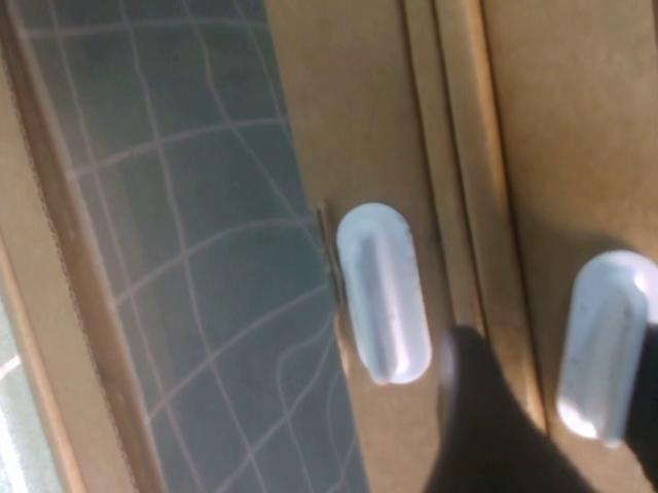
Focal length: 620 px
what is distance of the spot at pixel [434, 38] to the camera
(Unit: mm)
114 millimetres
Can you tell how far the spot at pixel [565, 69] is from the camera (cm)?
10.8 centimetres
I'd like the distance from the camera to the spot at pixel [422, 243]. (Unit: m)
0.125 metres
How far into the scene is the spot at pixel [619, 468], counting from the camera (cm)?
11.9 centimetres
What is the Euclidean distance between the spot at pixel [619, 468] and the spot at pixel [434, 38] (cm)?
8.8 centimetres
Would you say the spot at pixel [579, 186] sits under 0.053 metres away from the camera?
no
